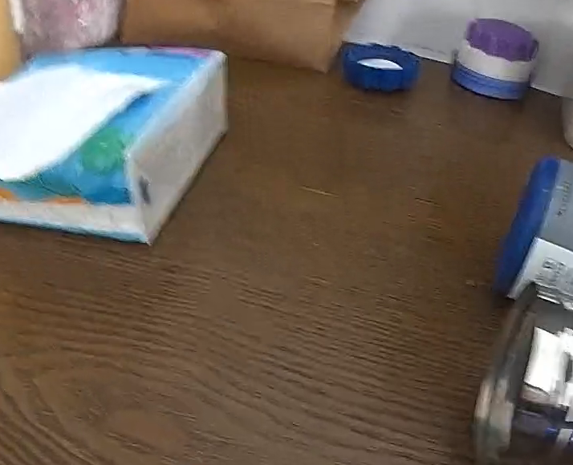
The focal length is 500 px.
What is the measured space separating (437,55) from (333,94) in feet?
0.39

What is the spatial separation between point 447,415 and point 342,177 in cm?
13.7

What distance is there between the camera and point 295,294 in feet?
0.66

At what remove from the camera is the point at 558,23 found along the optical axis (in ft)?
1.05

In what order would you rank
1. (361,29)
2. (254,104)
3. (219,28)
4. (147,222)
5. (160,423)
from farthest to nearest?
(361,29) > (219,28) > (254,104) > (147,222) > (160,423)

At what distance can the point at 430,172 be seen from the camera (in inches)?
10.23

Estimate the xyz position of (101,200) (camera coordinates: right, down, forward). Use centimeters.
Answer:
(-8.1, -1.7, 20.5)

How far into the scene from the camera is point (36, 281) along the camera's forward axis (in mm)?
211

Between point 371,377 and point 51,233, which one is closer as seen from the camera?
point 371,377

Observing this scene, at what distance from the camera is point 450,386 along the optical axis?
16.7cm

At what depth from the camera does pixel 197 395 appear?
168mm

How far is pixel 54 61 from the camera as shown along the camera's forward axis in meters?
0.24

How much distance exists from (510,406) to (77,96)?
206 millimetres

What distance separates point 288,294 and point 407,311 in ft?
0.16

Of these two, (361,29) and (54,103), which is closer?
(54,103)

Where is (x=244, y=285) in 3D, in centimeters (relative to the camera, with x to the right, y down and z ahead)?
(-1.8, 2.1, 20.4)

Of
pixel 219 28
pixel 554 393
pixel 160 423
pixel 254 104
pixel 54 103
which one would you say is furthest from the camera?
pixel 219 28

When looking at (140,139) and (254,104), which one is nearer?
(140,139)

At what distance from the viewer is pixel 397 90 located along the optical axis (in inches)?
12.99

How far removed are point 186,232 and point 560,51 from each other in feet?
1.02

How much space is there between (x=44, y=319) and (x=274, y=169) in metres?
0.14

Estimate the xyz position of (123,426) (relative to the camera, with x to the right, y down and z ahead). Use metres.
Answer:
(-0.061, 0.064, 0.160)

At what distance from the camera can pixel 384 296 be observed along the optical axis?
0.20m
